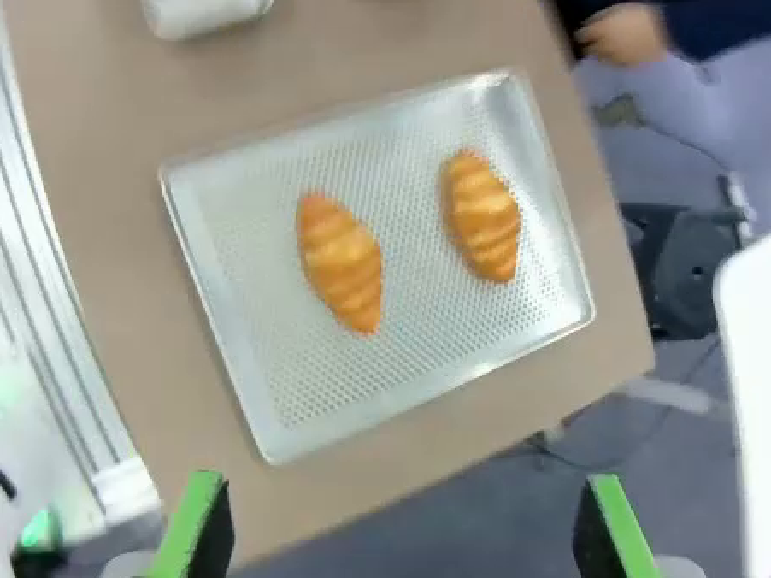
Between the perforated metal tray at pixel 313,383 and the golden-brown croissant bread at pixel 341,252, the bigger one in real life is the perforated metal tray.
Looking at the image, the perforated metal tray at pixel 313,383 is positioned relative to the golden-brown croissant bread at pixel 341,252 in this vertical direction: down.
